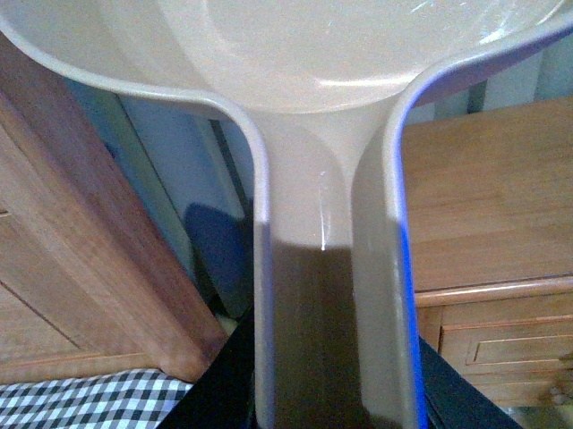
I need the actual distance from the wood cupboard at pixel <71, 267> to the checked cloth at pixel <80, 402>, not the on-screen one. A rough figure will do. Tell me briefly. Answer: Best guess: 8 inches.
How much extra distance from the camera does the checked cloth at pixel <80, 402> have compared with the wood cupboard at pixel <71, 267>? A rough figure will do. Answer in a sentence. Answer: That's about 4 inches.
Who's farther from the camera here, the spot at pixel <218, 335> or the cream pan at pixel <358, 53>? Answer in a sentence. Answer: The farther one is the spot at pixel <218, 335>.
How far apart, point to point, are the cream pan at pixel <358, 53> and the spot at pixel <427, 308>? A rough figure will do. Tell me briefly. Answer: ~14 inches
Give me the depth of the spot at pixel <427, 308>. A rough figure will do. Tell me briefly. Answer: Around 17 inches.
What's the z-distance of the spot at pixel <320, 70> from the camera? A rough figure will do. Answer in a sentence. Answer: I'd estimate 6 inches.
